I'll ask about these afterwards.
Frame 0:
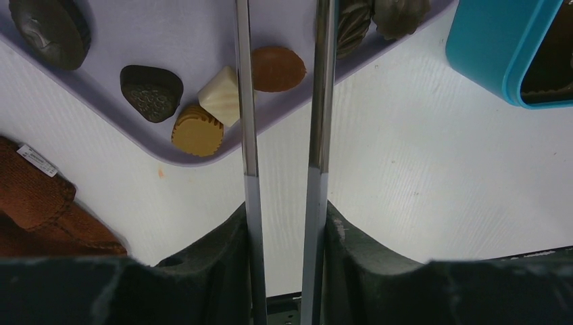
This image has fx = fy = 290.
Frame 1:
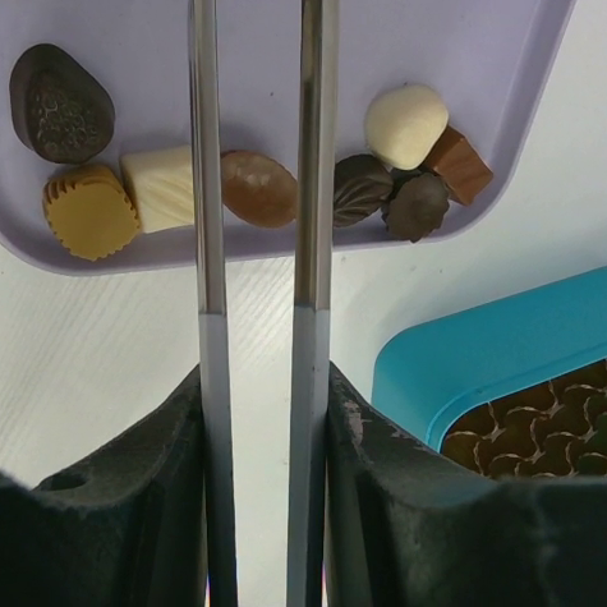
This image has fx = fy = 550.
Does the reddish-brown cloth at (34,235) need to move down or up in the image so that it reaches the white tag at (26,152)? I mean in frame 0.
up
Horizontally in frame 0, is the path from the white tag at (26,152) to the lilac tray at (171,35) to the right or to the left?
right
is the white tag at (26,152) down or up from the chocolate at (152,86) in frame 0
down
